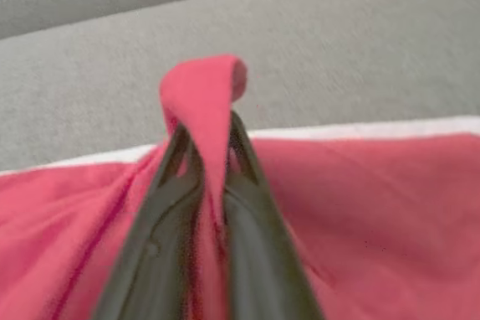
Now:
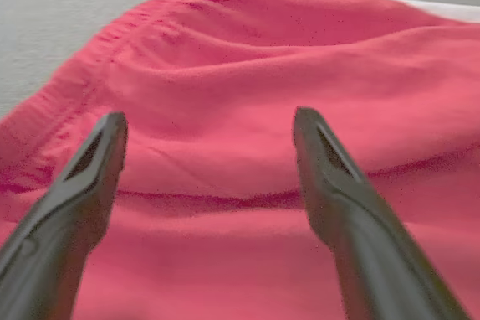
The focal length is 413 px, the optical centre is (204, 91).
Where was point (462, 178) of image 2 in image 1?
out of view
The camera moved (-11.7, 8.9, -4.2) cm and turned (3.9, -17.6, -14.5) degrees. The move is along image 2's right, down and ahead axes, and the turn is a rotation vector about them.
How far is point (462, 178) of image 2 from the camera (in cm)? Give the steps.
Match in image 1: out of view, so can't triangulate
Depth by eye ≈ 14.1 cm
